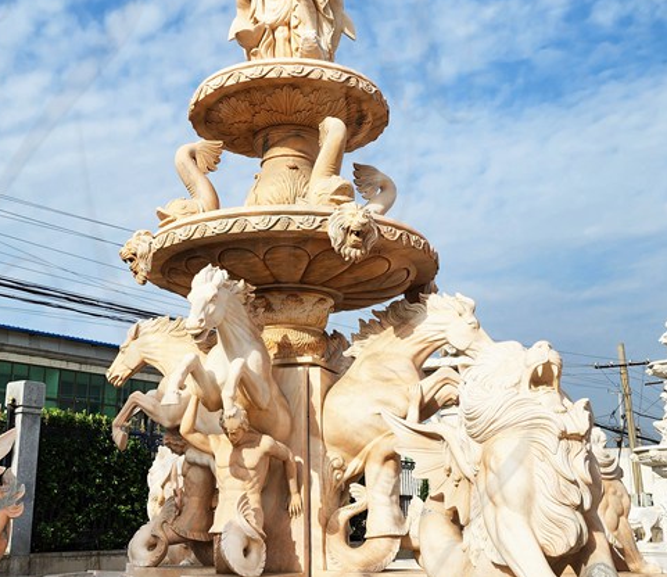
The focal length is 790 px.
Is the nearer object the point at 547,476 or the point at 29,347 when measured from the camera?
the point at 547,476

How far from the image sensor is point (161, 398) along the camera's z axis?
5363mm

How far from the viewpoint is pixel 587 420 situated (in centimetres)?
364

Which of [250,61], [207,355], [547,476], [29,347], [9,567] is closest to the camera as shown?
[547,476]

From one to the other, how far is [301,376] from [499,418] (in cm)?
258

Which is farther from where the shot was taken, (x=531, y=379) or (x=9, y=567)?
(x=9, y=567)

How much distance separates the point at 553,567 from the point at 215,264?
3338mm

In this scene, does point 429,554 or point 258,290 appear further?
point 258,290

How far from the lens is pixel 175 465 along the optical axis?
6380mm

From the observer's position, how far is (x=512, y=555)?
132 inches

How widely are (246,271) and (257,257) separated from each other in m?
0.25

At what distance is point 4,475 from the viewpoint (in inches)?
186

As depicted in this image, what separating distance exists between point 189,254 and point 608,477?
3268mm

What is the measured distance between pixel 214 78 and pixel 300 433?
3.03 m

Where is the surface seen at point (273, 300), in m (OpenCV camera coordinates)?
(-0.48, 0.09, 6.32)

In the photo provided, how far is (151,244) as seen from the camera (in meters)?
5.86

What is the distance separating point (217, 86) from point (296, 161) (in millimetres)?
935

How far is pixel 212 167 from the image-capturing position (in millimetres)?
7164

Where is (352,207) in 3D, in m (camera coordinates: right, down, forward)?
(0.13, -0.56, 5.47)

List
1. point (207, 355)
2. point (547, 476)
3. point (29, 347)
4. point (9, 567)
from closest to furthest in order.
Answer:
1. point (547, 476)
2. point (207, 355)
3. point (9, 567)
4. point (29, 347)

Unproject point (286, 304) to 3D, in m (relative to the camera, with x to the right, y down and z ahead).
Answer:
(-0.38, 0.13, 6.33)

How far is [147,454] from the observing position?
1188cm

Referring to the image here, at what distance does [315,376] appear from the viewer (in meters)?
6.07
